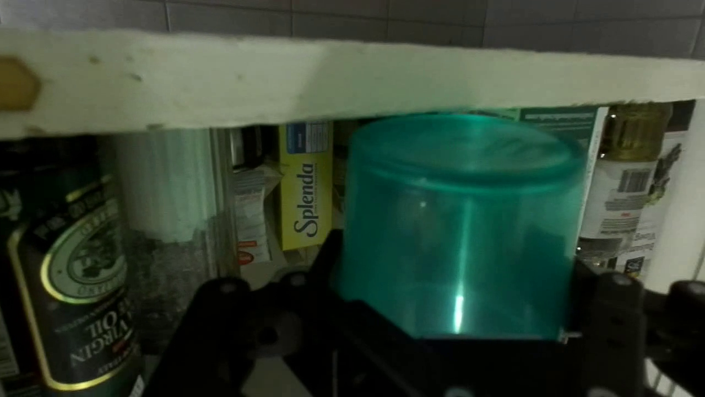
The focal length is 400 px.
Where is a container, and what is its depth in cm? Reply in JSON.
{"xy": [464, 199], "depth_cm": 10.9}
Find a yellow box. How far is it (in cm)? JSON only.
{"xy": [304, 205], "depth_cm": 35.5}
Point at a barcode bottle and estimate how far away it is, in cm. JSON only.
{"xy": [635, 122], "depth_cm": 25.0}
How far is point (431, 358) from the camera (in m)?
0.077
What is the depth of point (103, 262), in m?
0.152
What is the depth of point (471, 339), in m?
0.095
